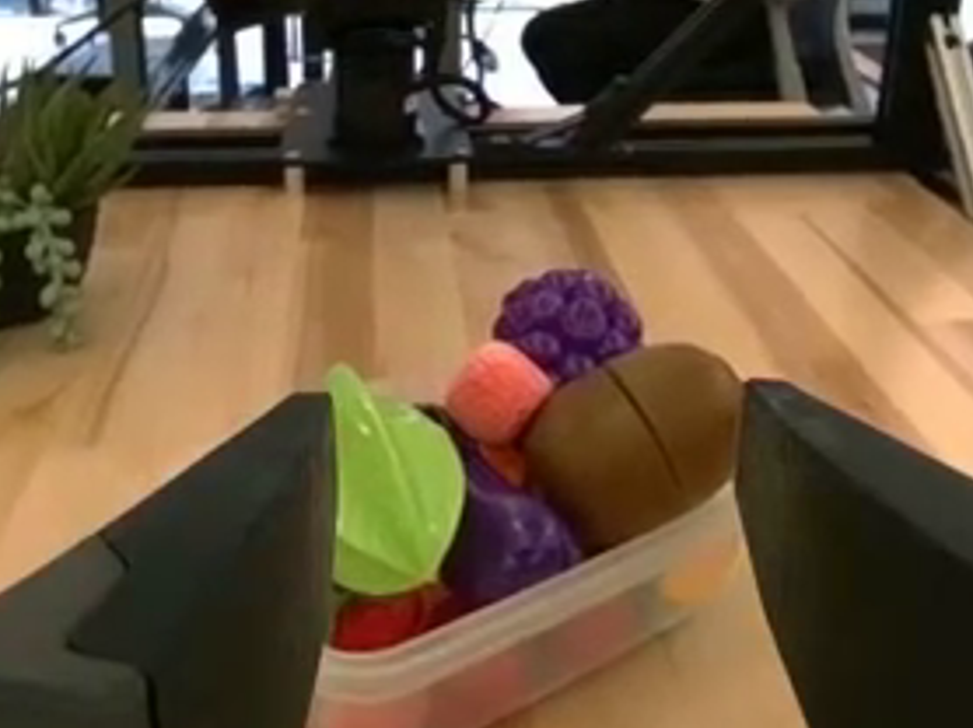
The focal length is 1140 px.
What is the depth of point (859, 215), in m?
0.69
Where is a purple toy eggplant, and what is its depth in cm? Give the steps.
Pixel: (519, 547)
Opposite edges: (456, 590), (526, 494)
Apparent size = sqrt((526 - 456)**2 + (590 - 494)**2) = 119 px
Actual size ~ 3.2 cm
Distance from the camera = focal length * actual size / apparent size = 1140 * 3.2 / 119 = 30.7 cm
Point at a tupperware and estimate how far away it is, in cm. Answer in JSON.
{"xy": [407, 698], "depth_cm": 27.6}
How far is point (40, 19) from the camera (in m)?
4.35
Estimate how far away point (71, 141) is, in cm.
54.5
